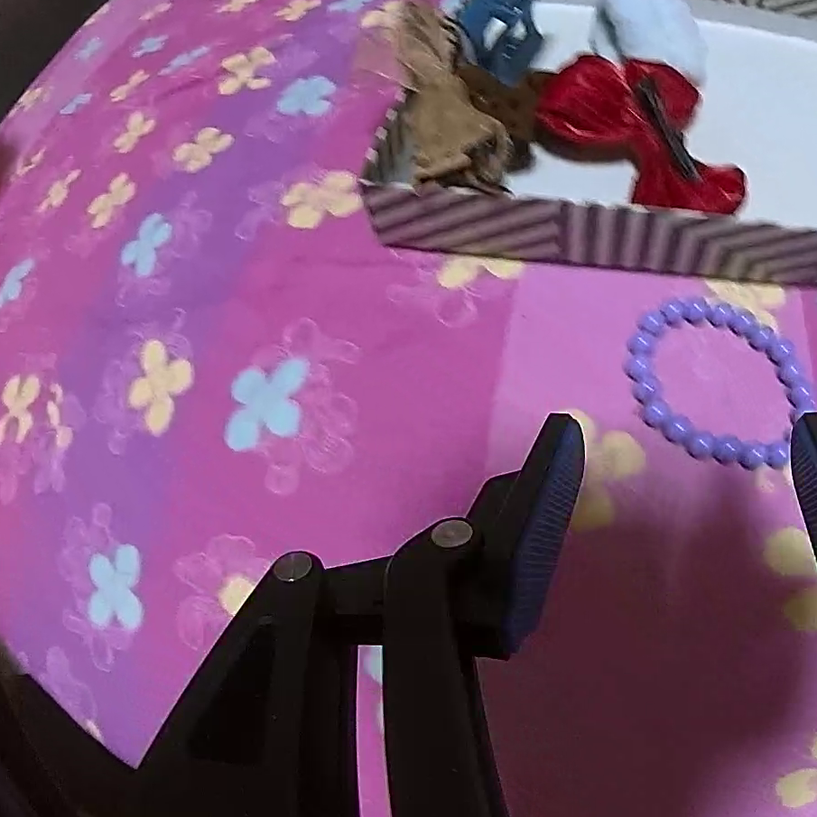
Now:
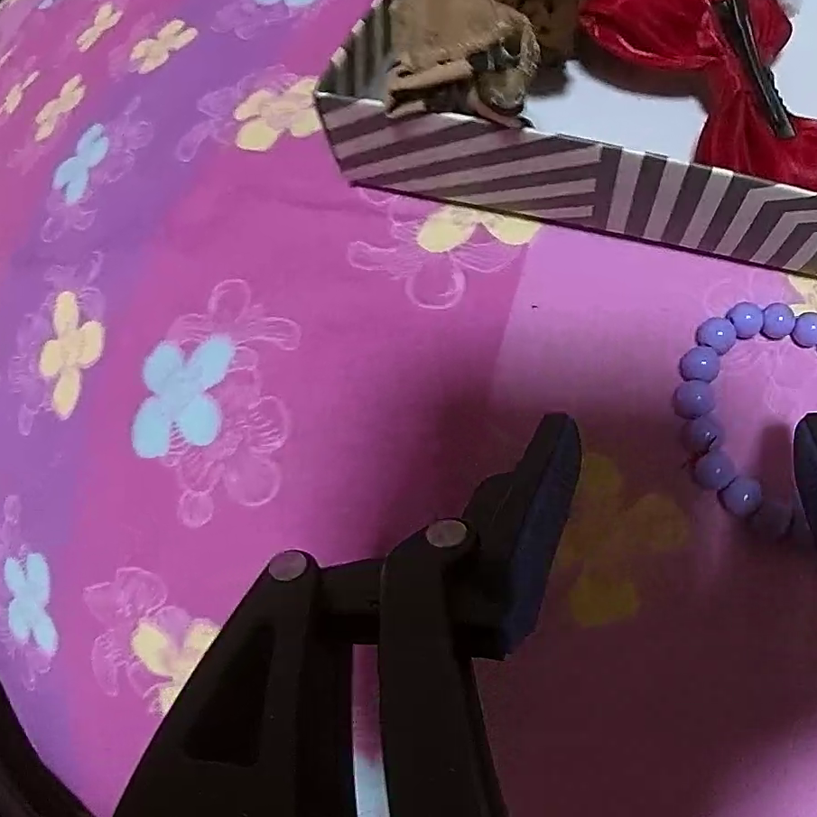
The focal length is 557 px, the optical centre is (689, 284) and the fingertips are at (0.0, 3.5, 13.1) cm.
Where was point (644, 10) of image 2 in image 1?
[582, 102]
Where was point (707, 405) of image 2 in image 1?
[649, 369]
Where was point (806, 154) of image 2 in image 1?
[711, 193]
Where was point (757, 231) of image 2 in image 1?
[680, 250]
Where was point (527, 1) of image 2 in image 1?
[498, 105]
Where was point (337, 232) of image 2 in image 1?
[377, 280]
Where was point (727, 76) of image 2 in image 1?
[647, 142]
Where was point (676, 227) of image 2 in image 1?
[620, 253]
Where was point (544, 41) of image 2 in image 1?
[514, 134]
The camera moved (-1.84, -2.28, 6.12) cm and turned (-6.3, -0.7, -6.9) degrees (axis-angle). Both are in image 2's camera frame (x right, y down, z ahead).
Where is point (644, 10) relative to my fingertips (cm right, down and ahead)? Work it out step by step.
In image 1: (582, 102)
Lens distortion: large, but it mostly cancels out here
Without the rotation = (582, 102) rotated by (6.3, 0.7, 6.9) degrees = (612, 20)
Parallax in x = 612 - 644 = -32 px
Pixels from centre = 612 - 689 = -77 px
Depth = (focal length * move right - pixels from centre * move ahead) / parallax = (557 * (-1.84) - (-77) * 6.12) / (-32) = (-1024.88 - (-471.24)) / (-32) = -553.64 / (-32) = 17.3 cm
Right of the camera: about -1.5 cm
Down from the camera: about -9.4 cm
From the fingertips = (right, down, depth) - fingertips = (-1.5, -9.4, 17.3) - (0.0, 3.5, 13.1) = (-1.5, -12.9, 4.2) cm
Would the fingertips close on that exact spot? no
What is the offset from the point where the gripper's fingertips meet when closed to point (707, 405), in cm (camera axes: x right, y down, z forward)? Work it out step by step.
In image 1: (649, 369)
Lens distortion: small
Without the rotation = (649, 369) rotated by (6.3, 0.7, 6.9) degrees = (650, 302)
Parallax in y = 302 - 405 = -103 px
Pixels from centre = 302 - 284 = 18 px
Depth = (focal length * move down - pixels from centre * move ahead) / parallax = (557 * (-2.28) - 18 * 6.12) / (-103) = (-1269.96 - 110.16) / (-103) = -1380.12 / (-103) = 13.4 cm
Right of the camera = (x - centre x) * depth / focal length = (707 - 689) * 13.4 / 557 = 0.4 cm
Down from the camera = (y - centre y) * depth / focal length = (405 - 284) * 13.4 / 557 = 2.9 cm
From the fingertips = (right, down, depth) - fingertips = (0.4, 2.9, 13.4) - (0.0, 3.5, 13.1) = (0.4, -0.6, 0.3) cm
Would the fingertips close on that exact spot? yes
